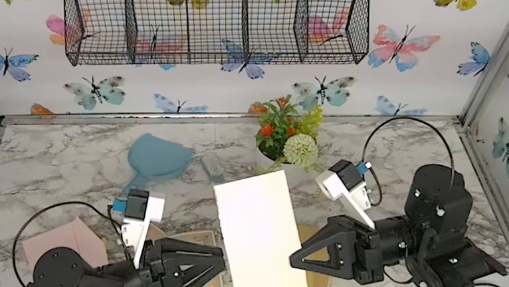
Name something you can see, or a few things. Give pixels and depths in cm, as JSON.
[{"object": "teal plastic dustpan", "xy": [151, 156], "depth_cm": 116.6}]
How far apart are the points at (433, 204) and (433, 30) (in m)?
0.631
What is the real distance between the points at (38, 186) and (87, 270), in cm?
59.4
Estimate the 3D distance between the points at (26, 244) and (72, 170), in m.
0.203
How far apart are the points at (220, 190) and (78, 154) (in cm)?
62.3
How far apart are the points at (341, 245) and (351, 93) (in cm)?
67.4
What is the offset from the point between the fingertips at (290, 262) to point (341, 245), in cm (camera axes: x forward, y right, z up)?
-0.7, 6.4, 2.3
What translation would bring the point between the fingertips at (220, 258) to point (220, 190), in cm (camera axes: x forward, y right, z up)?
0.0, 0.0, 8.7
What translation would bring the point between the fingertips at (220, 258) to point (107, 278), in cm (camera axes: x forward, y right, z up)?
-2.3, -14.1, -2.0
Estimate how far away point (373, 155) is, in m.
1.169
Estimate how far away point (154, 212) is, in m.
0.607
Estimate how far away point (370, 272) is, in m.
0.610
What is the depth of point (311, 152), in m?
0.949
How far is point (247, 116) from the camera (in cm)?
127.2
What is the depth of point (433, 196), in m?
0.586
